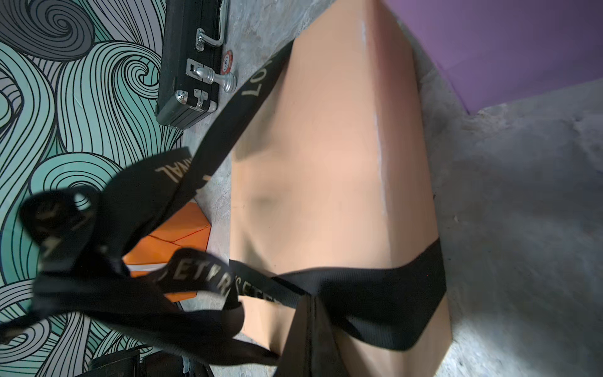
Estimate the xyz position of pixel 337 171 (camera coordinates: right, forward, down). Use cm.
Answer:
(1.4, 9.6, -0.6)

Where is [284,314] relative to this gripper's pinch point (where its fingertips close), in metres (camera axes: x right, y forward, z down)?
(-0.013, 0.017, 0.013)

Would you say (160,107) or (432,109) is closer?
(432,109)

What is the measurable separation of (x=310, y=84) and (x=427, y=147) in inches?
3.03

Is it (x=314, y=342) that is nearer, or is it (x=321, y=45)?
(x=314, y=342)

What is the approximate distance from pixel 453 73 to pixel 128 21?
72.7 cm

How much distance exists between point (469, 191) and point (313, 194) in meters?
0.08

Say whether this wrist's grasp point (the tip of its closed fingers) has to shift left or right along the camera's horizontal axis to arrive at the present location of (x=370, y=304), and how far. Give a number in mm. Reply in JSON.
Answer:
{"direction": "right", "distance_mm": 23}

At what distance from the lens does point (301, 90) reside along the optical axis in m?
0.12

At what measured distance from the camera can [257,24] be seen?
0.29 metres

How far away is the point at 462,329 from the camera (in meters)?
0.11

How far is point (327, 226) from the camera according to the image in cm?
9.6

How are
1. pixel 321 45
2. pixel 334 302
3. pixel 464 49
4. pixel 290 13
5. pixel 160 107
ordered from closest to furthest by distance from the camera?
pixel 464 49
pixel 334 302
pixel 321 45
pixel 290 13
pixel 160 107

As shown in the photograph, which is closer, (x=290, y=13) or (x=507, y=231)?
(x=507, y=231)

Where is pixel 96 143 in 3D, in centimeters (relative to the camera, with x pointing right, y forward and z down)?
(-48.8, 48.9, -9.3)

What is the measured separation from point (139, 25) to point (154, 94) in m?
0.15

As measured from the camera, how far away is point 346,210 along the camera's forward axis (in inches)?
3.59

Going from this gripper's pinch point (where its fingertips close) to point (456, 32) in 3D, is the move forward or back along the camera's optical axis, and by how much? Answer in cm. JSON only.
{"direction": "back", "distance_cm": 3.8}

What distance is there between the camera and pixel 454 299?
0.11m

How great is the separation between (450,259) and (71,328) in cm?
77.0

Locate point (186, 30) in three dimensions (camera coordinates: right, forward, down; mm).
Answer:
(-207, 362, -250)

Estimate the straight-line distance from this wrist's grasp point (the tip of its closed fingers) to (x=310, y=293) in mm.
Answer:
6

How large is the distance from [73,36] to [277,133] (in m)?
0.64

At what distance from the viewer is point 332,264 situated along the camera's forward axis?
0.09 meters

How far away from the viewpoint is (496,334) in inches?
3.85

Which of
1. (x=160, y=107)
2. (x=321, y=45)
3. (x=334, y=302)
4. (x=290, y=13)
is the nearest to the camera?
(x=334, y=302)

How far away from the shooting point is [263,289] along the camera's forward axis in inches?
4.86
